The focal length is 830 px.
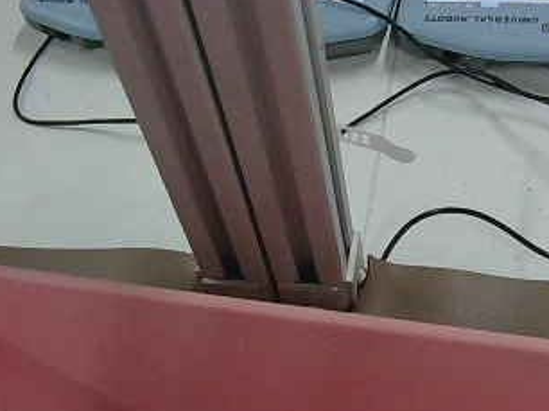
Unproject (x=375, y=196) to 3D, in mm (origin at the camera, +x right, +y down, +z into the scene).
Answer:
(66, -6, 540)

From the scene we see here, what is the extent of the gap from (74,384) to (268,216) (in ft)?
0.32

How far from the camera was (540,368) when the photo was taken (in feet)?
0.75

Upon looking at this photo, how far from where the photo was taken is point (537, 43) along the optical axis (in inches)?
21.97

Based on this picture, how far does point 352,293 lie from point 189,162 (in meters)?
0.09

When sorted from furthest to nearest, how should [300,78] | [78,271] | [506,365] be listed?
1. [78,271]
2. [300,78]
3. [506,365]

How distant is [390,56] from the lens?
623 millimetres

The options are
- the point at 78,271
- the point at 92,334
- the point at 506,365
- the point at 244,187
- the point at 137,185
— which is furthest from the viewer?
the point at 137,185

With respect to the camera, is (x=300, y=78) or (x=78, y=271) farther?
(x=78, y=271)

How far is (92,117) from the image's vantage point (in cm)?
63.7

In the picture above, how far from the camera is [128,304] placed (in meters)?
0.26

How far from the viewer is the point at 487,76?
56.3 cm

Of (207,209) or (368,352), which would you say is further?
(207,209)

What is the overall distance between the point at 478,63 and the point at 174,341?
1.285 feet

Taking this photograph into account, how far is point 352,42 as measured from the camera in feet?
2.00

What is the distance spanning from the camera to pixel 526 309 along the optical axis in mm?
344

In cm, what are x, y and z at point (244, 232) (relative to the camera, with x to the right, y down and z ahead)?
(-1.1, 1.1, 32.3)

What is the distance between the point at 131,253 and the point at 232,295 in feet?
0.22

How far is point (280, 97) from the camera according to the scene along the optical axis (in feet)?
0.86

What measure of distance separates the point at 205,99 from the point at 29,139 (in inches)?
15.65

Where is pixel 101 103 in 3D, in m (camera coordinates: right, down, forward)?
(-0.130, -0.077, 0.646)

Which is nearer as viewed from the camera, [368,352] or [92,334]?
[368,352]

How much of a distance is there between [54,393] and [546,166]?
13.61 inches
